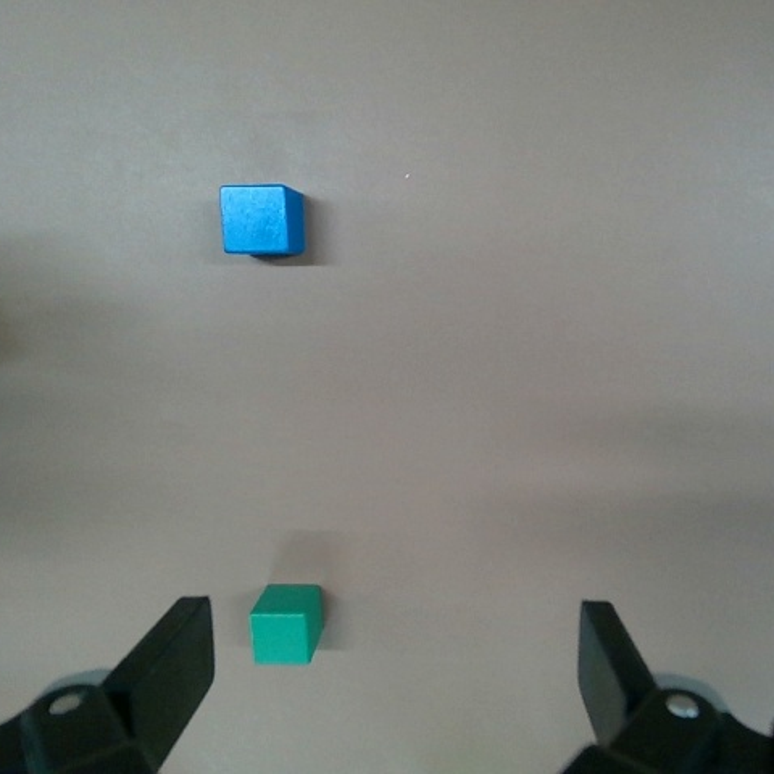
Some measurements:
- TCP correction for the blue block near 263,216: 11.9 centimeters to the left; 15.1 centimeters up.
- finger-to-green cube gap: 40.6 centimeters.
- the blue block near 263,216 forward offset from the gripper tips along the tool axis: 31.3 centimeters.
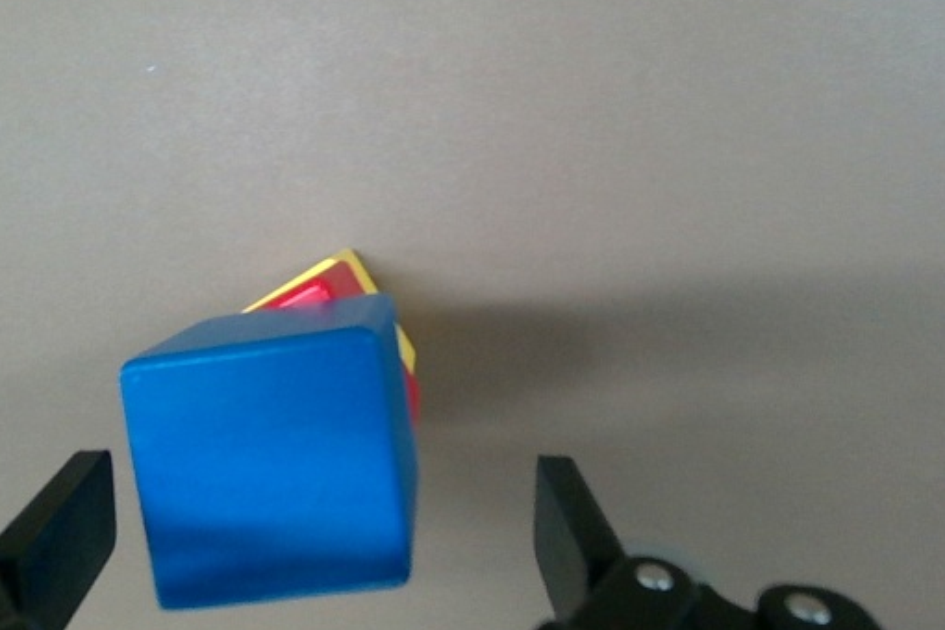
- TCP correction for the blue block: 1.0 centimeters to the left; 1.5 centimeters up.
